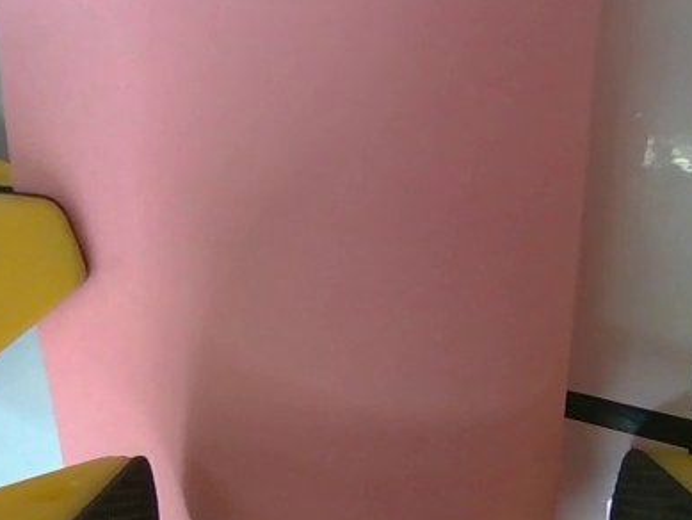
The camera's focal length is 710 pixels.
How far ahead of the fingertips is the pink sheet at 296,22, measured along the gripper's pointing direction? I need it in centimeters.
Only counting the approach direction, the pink sheet at 296,22 is forward of the fingertip plane by 2.1 cm.
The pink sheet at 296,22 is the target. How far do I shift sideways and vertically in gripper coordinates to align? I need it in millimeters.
The in-plane displacement from the gripper axis to the pink sheet at 296,22 amounts to 12 mm to the left and 57 mm up.
